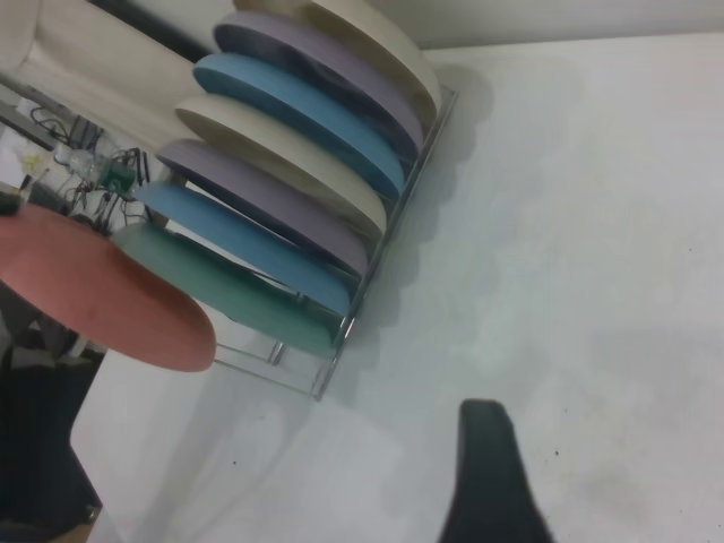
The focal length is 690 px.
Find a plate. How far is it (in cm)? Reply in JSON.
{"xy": [247, 79], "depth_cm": 44.7}
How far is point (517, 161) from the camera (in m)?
0.525
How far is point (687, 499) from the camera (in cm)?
35.0
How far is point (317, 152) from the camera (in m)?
0.476
